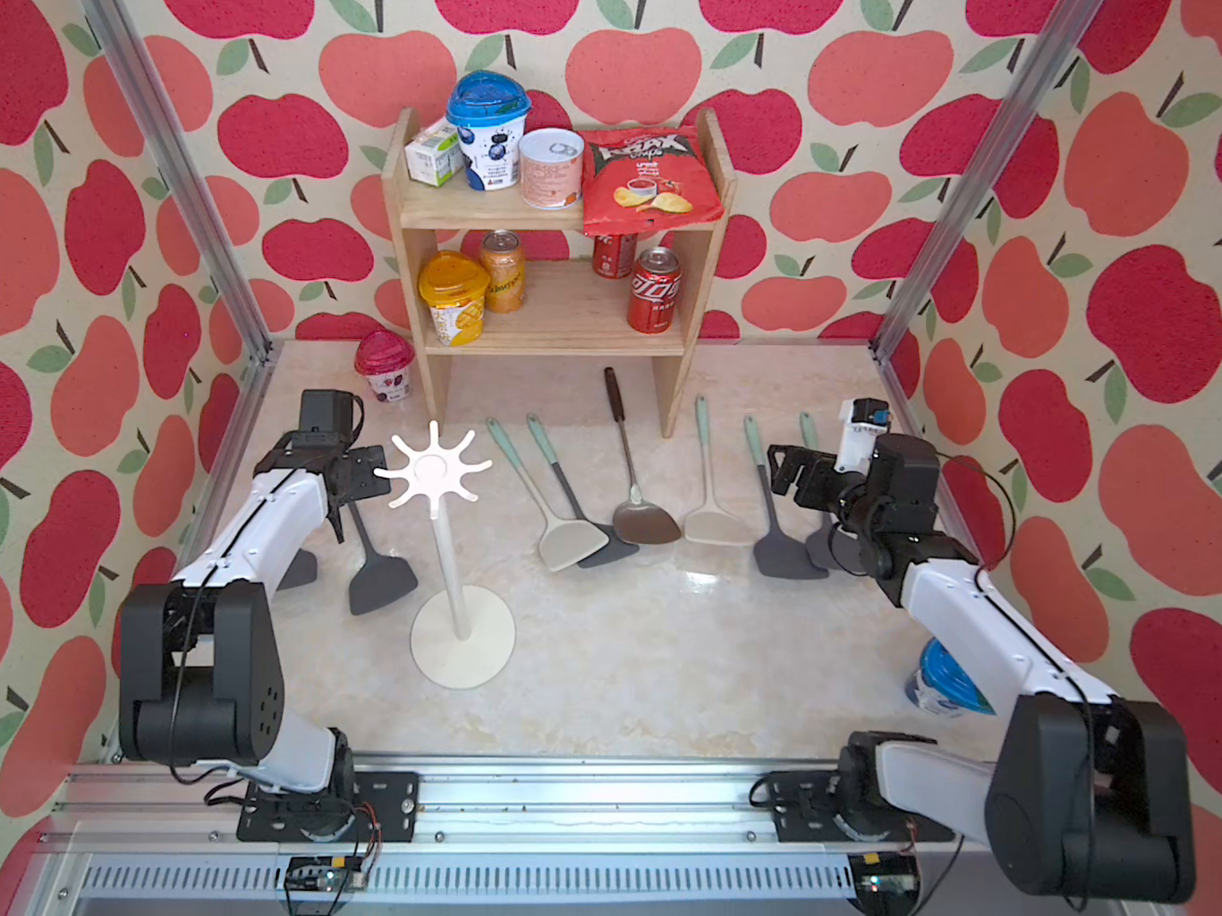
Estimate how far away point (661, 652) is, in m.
0.881
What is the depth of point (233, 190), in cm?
102.5
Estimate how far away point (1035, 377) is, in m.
0.892
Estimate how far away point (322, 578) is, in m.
0.942
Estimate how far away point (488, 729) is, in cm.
81.3
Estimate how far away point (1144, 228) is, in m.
0.726
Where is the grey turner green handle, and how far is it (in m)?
(781, 559), 0.925 m
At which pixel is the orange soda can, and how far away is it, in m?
(502, 250), 0.903 m
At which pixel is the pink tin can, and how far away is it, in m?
(549, 158), 0.745 m
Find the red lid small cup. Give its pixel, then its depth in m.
(385, 356), 1.086 m
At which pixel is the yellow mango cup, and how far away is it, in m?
(454, 284), 0.866 m
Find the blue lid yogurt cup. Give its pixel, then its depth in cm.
(489, 109), 75.0 cm
